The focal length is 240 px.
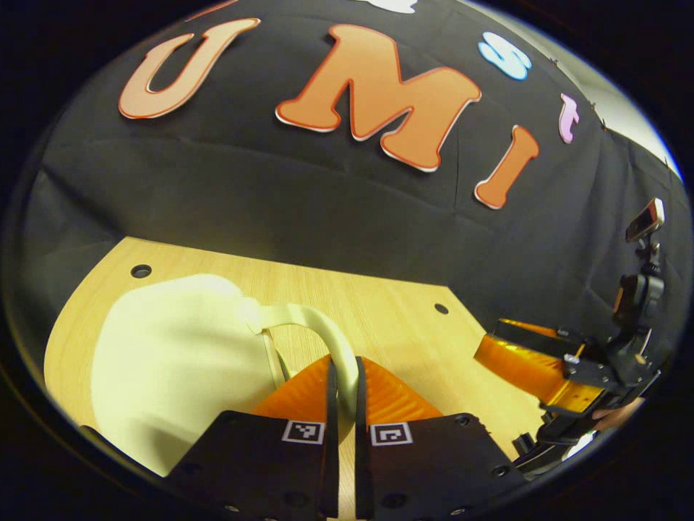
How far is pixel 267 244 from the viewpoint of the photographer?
22.10 inches

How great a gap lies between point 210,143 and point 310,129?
0.678 feet

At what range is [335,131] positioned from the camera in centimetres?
39.3

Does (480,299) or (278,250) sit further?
(480,299)

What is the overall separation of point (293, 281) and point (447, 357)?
1.545 feet

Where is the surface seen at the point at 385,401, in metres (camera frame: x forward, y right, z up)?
(0.086, 0.018, -0.072)

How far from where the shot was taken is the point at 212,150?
1.186 feet

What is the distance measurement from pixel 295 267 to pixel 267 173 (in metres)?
0.311

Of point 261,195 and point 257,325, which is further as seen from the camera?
point 261,195

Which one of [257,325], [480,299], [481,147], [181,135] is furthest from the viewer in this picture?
[480,299]

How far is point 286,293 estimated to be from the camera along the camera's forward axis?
1.803 feet

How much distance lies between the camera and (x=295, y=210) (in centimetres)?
50.9

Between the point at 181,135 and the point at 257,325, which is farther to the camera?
the point at 181,135

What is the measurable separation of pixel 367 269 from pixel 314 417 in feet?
1.969

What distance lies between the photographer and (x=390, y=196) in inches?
20.02

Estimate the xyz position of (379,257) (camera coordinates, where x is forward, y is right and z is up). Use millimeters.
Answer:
(640, 90, 8)

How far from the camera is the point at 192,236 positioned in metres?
0.496

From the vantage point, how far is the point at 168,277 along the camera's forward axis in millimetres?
434

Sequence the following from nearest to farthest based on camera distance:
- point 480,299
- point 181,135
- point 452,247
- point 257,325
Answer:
point 257,325 → point 181,135 → point 452,247 → point 480,299

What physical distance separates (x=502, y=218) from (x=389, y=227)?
39.6 centimetres

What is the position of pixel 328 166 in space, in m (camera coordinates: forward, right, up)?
(0.448, -0.039, 0.223)

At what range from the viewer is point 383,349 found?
1.582 ft

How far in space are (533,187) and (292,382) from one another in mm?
844
